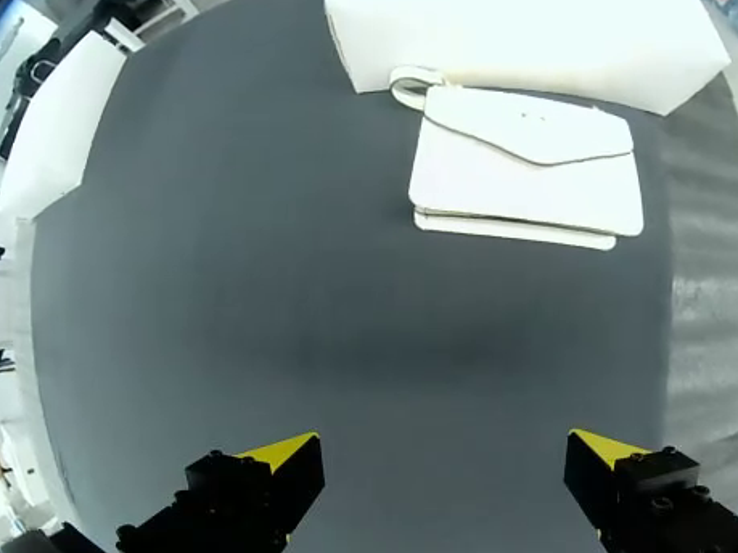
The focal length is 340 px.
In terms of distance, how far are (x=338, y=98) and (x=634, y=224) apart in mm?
327

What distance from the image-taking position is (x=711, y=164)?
243mm

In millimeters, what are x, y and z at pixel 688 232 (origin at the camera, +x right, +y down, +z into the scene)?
(343, -62, 248)

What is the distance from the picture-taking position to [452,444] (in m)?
0.285

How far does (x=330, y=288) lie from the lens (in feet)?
1.071

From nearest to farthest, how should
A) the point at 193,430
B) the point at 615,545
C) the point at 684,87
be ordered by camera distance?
the point at 615,545, the point at 684,87, the point at 193,430

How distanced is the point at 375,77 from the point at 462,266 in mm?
220

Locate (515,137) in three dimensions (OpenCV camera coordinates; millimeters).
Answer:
(112, -116, 240)

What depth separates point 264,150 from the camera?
14.30 inches

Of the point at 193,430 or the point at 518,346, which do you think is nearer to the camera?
the point at 518,346

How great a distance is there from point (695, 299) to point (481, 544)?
14.22 inches

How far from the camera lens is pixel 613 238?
26.1cm

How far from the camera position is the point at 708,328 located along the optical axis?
0.754ft

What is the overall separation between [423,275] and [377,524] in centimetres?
26.7

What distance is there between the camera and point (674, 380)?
23.5cm

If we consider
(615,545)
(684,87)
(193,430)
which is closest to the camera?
(615,545)

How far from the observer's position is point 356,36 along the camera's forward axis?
0.835ft

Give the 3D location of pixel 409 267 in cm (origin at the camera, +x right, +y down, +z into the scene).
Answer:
(3.7, -0.8, 31.2)

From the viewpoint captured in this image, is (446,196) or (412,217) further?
(412,217)

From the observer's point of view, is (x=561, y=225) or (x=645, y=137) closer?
(x=561, y=225)

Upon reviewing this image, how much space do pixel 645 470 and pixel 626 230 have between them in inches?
9.04

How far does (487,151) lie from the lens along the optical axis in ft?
0.809

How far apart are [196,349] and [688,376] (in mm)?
559
